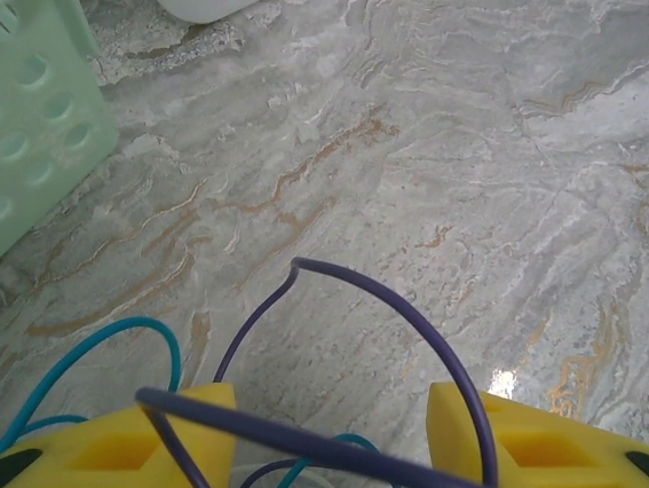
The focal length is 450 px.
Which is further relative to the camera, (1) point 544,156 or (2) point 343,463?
(1) point 544,156

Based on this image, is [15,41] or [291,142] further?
[291,142]

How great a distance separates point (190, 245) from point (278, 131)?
53 mm

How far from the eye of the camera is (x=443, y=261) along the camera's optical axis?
158mm

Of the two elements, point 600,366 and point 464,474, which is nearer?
point 464,474

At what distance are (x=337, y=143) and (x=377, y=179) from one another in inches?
0.79

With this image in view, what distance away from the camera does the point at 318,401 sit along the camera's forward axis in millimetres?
139

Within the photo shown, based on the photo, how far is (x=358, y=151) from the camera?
16.7 centimetres

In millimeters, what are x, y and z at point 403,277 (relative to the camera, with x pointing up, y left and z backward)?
(-12, -27, -154)

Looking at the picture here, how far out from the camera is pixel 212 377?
0.137 meters

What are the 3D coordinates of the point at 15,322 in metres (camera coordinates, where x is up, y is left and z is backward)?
(-0.024, 0.094, -0.135)

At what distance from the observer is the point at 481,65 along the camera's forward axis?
187mm

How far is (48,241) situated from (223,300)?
0.195 ft

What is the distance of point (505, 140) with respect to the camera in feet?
0.580

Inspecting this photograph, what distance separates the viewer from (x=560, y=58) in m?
0.194

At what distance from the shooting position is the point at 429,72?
18.3 cm

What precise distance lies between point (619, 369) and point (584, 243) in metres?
0.046
